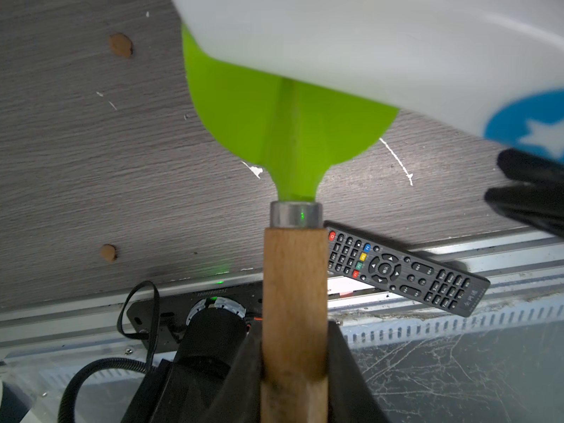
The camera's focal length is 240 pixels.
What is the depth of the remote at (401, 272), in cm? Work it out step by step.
Actual size: about 4.2 cm
Opposite edges: (394, 293), (408, 254)
Apparent size = sqrt((408 - 394)^2 + (293 - 254)^2) = 41 px
Distance from the camera = focal length * actual size / apparent size = 240 * 4.2 / 41 = 24.6 cm
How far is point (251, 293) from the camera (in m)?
0.246
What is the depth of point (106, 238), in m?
0.228
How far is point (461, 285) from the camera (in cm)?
23.3
